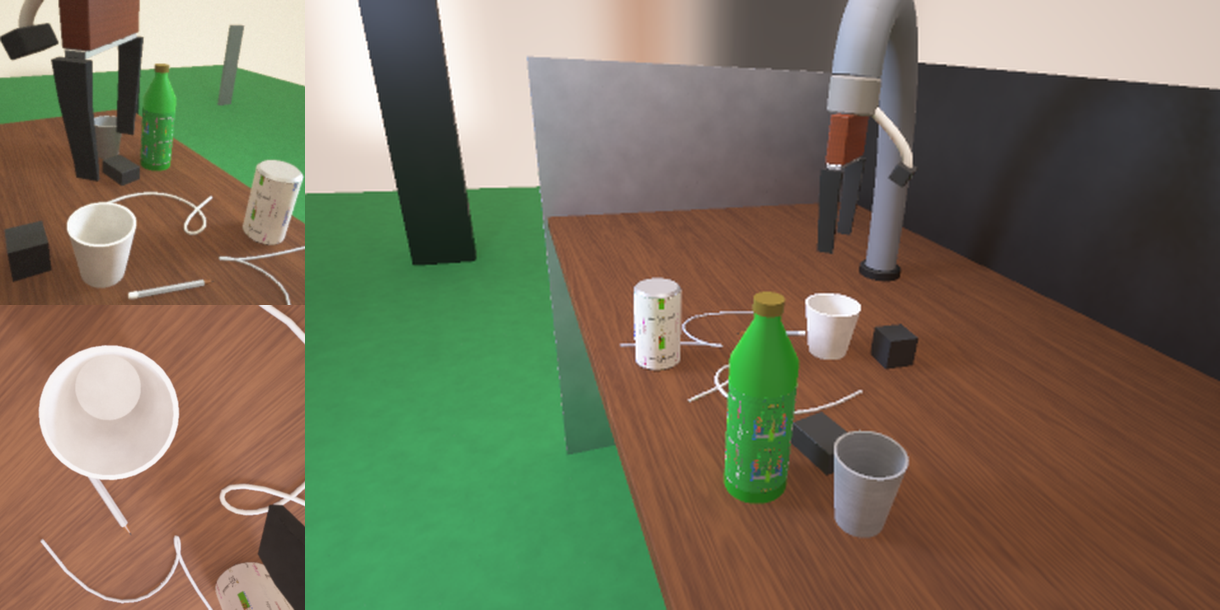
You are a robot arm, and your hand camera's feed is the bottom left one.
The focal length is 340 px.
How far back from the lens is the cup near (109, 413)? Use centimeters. ~29 centimeters
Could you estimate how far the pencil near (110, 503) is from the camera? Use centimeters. ~32 centimeters
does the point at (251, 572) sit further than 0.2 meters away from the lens Yes
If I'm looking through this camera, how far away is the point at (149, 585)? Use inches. ~15 inches
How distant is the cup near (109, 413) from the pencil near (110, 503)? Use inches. ~4 inches
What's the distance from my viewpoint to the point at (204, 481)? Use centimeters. ~33 centimeters
